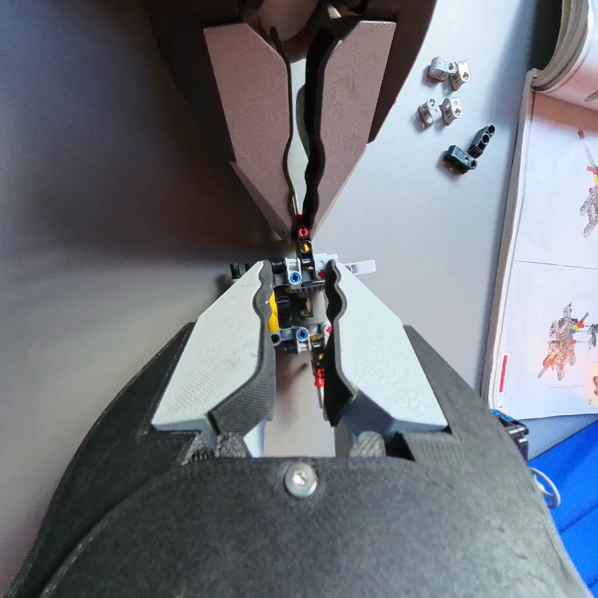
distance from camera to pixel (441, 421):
64 millimetres
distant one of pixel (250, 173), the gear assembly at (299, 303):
The gear assembly at (299, 303)
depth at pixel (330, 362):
85 millimetres
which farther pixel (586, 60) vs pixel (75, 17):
Pixel (586, 60)
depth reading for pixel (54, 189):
138 millimetres
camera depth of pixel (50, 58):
131 millimetres
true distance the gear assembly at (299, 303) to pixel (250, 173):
75 millimetres
